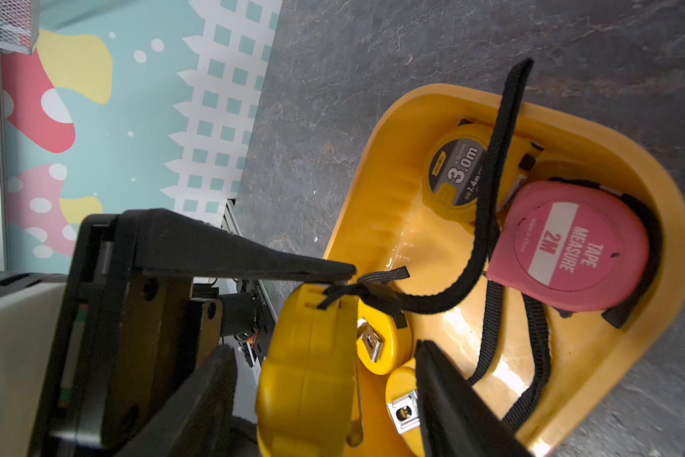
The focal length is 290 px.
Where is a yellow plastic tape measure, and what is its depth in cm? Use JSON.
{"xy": [303, 381], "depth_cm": 8.0}
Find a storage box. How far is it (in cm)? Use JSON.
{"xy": [385, 201], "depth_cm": 25.4}
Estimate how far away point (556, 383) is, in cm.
16.3
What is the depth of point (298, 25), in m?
0.488
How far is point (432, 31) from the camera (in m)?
0.258
